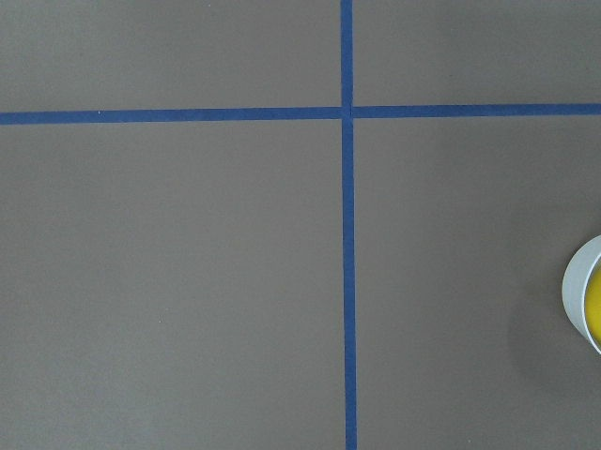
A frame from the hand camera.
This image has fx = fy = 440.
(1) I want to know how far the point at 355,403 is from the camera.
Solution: About 15.0 inches.
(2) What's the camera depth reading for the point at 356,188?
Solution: Approximately 14.5 inches.
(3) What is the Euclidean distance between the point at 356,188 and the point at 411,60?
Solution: roughly 4.5 inches
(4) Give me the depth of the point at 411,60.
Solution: Roughly 14.2 inches from the viewpoint.
